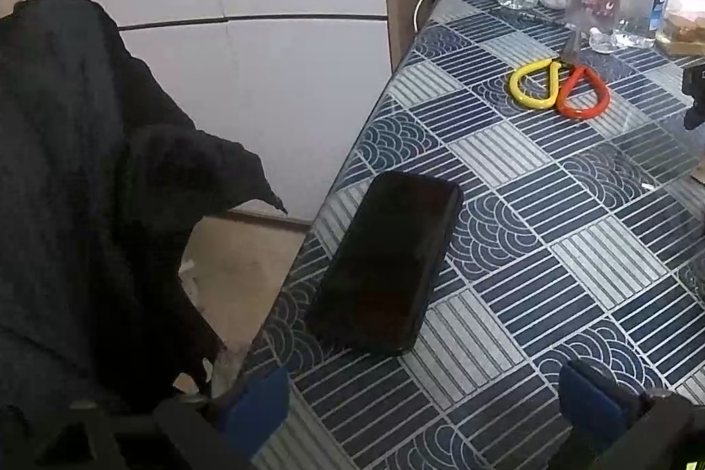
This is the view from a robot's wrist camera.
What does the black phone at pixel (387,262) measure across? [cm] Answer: 7.9
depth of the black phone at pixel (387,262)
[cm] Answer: 36.2
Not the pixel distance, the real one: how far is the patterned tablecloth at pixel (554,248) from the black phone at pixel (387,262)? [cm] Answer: 13.0
